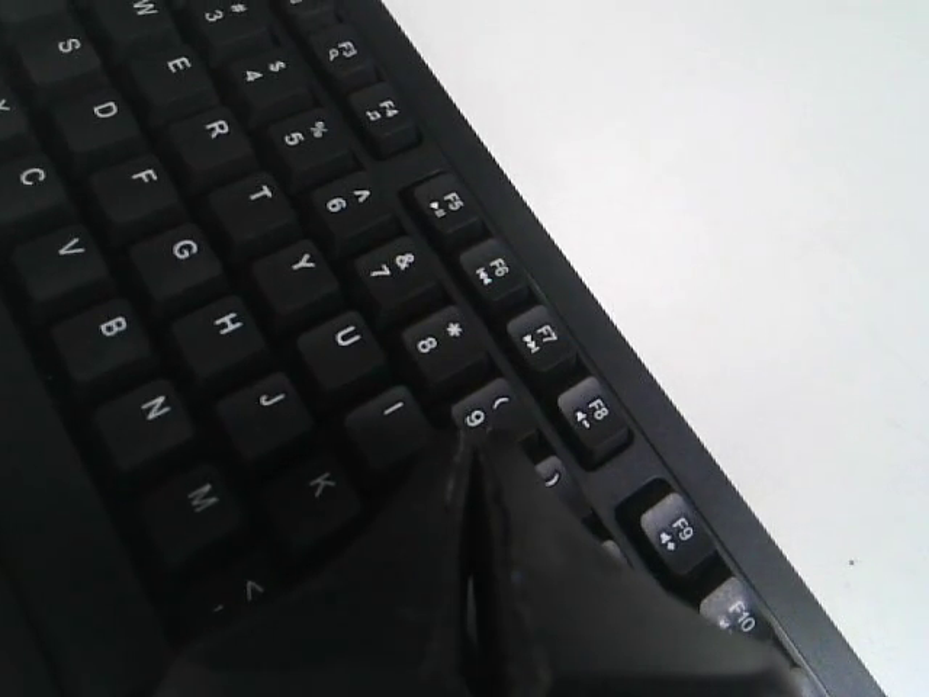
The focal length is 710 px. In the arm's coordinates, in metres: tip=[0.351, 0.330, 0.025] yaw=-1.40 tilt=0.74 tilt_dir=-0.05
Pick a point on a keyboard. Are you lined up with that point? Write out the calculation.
Keyboard: pixel (218, 218)
Spot straight below the gripper: (450, 530)
Offset right in the picture ≈ -0.050 m
Offset up in the picture ≈ 0.062 m
Picture right, in the arm's axes = (cos(yaw), sin(yaw)) = (cos(-1.40), sin(-1.40)) = (0.170, -0.985)
Picture up, in the arm's axes = (-sin(yaw), cos(yaw)) = (0.985, 0.170)
Move = offset right × picture right + offset up × picture up = -0.050 × (0.170, -0.985) + 0.062 × (0.985, 0.170) = (0.053, 0.060) m
Target = tip + move = (0.351, 0.330) + (0.053, 0.060) = (0.404, 0.390) m
Length of the move = √(0.053² + 0.060²) = 0.080 m
Lined up (within 0.02 m)? 0.080 ≥ 0.02, so no
